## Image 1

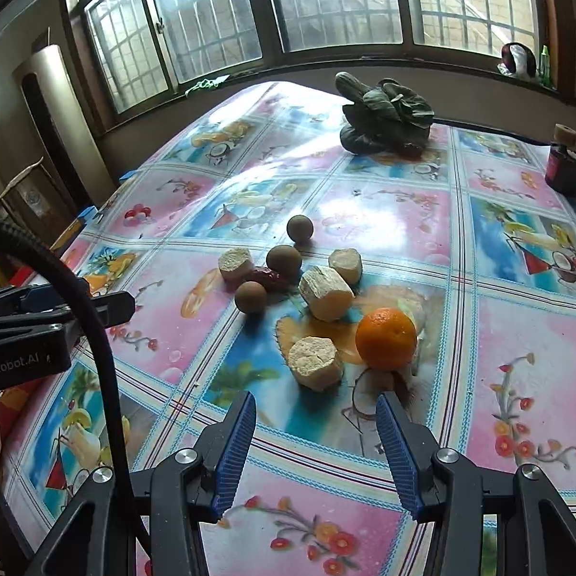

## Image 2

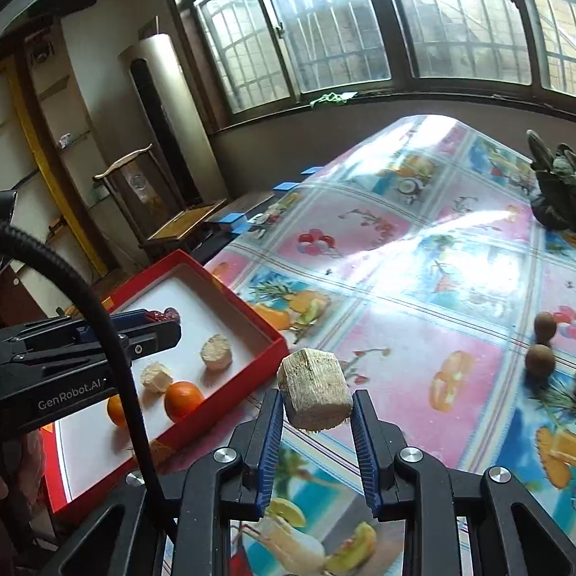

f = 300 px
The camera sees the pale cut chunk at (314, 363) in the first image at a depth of 15.4 centimeters.
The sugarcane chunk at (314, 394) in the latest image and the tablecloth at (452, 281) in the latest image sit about 21.5 centimeters from each other.
